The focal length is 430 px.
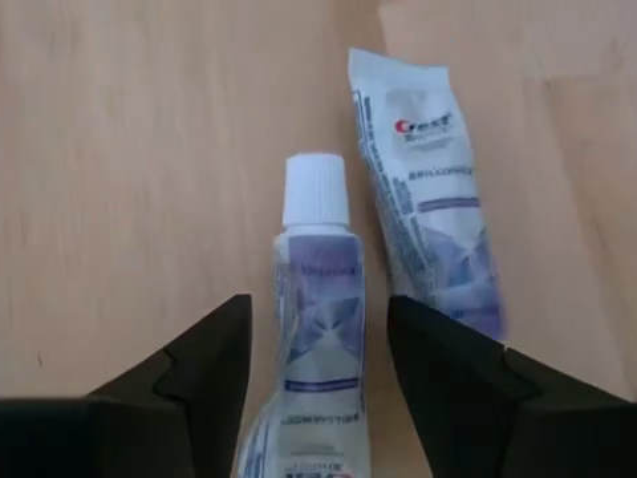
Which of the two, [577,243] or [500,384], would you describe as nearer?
[500,384]

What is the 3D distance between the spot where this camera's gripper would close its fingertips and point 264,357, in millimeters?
22

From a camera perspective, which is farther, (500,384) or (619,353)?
(619,353)

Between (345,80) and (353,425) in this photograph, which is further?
(345,80)

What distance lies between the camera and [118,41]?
129mm

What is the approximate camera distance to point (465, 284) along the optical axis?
0.343ft

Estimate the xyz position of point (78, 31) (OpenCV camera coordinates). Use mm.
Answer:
(-75, -65, 128)

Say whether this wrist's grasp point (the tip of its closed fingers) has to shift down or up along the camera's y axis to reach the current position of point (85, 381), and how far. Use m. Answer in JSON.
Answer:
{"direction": "down", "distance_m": 0.019}

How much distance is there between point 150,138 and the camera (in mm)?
125

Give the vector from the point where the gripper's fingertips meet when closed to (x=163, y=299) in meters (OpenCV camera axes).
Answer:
(-0.045, -0.003, 0.008)

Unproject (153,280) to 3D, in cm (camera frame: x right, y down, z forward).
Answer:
(-4.7, 1.2, 11.8)

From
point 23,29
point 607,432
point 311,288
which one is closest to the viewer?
point 607,432

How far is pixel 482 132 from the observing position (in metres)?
0.136

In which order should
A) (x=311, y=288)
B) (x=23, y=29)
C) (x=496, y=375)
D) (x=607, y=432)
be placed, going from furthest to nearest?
(x=23, y=29), (x=311, y=288), (x=496, y=375), (x=607, y=432)

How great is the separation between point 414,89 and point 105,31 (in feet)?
0.316

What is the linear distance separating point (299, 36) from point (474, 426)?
0.389 ft

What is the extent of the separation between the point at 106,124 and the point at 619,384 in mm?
166

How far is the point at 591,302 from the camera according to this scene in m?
0.130

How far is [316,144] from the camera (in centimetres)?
13.0

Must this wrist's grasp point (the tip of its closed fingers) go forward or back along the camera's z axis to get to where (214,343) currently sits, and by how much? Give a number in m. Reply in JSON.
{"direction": "back", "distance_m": 0.033}

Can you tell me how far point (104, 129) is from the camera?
0.124 meters

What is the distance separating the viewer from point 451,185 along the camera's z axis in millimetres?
111

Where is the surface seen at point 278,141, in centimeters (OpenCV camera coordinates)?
(-1.2, -2.9, 12.9)

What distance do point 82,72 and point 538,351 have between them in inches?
6.22

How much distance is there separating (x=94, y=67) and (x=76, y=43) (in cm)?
1.0

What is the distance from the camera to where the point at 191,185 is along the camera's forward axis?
0.124m
